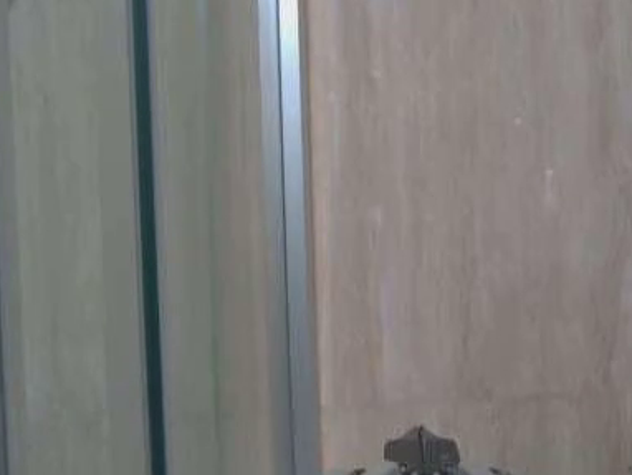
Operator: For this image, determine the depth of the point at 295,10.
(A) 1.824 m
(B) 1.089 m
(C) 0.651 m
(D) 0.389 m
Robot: C
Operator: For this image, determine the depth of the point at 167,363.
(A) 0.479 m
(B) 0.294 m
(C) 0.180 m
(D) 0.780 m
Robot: B
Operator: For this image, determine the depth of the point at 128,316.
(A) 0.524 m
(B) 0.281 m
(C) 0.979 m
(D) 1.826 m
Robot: B
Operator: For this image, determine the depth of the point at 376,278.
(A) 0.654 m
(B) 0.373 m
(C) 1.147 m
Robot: A
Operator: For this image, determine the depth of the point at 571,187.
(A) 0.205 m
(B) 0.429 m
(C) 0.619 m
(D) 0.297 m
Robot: C
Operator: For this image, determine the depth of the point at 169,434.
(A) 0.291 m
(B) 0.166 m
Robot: A
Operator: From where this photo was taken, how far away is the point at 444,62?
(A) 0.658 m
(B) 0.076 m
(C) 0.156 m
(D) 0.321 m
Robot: A
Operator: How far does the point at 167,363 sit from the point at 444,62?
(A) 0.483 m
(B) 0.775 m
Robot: A
